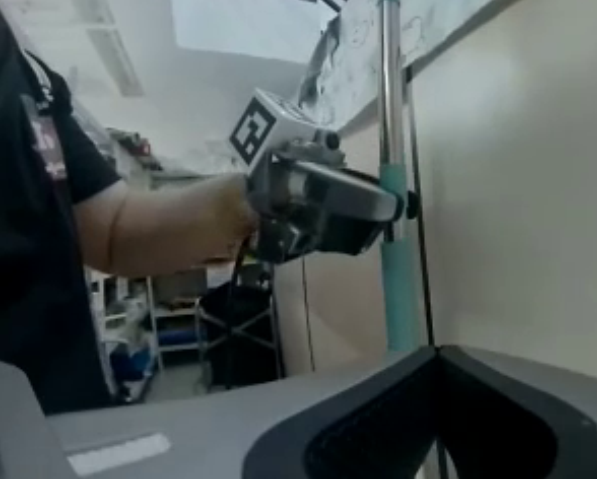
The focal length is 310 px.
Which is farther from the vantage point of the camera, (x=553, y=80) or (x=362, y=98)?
(x=362, y=98)

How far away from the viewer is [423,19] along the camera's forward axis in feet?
1.043

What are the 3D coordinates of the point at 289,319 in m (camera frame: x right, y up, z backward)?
(-0.057, -0.404, -1.632)

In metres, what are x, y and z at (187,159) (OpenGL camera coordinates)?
(-1.024, 0.688, -2.900)

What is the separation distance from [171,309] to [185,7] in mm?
2405

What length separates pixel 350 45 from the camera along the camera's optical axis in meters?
0.635

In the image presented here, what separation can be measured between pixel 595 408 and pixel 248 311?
2127 mm

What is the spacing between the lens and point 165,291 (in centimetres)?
292.9

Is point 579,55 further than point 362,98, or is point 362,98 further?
point 362,98

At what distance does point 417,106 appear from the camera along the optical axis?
363 millimetres

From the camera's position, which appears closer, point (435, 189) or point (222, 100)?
point (435, 189)

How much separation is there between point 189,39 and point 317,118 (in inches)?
70.93

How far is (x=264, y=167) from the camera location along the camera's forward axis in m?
0.286

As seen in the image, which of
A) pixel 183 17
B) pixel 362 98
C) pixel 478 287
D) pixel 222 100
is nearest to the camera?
pixel 478 287

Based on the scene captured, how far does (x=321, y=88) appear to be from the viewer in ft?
2.762

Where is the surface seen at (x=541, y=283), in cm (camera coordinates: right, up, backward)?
(19.3, -4.4, -19.9)

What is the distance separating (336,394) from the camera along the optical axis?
0.081 meters

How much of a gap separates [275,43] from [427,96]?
89.99 inches

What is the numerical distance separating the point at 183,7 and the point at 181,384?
3.050 m

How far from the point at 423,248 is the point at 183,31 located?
8.010 feet

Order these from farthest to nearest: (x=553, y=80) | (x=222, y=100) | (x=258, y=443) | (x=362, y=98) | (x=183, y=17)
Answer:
(x=222, y=100), (x=183, y=17), (x=362, y=98), (x=553, y=80), (x=258, y=443)

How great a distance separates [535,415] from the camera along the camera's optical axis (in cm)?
5.3

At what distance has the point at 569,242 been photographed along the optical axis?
6.61 inches
